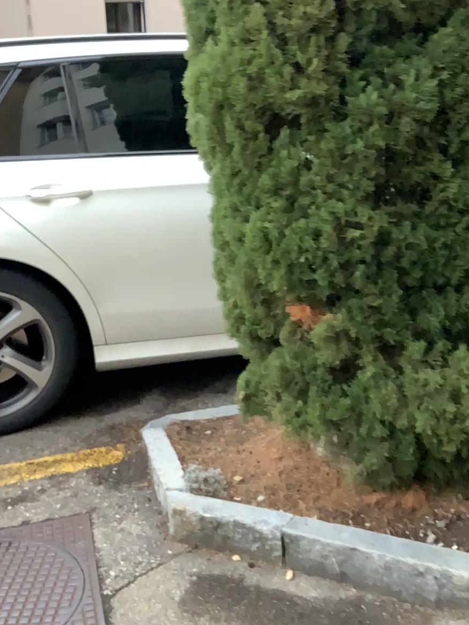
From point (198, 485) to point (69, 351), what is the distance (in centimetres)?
90

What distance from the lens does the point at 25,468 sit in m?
3.04

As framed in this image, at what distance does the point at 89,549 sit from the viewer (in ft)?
8.35

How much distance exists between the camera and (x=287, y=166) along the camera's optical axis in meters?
2.07

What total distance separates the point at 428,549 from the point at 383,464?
322 millimetres

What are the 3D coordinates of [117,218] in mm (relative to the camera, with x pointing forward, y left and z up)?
(3187, 430, 346)

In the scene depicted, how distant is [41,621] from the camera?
224cm

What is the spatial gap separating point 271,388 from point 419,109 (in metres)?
0.89

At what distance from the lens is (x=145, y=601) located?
2288 millimetres

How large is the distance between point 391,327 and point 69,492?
48.6 inches

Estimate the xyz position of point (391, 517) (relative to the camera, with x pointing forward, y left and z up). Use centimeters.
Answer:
(248, -45, -58)

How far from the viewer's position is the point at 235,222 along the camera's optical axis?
2304mm

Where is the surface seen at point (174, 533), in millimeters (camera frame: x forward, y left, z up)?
(2563, 171, -630)

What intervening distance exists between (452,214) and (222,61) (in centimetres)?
70

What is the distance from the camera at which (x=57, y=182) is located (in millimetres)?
3153

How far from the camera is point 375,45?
6.61ft

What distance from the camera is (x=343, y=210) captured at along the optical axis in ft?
6.81
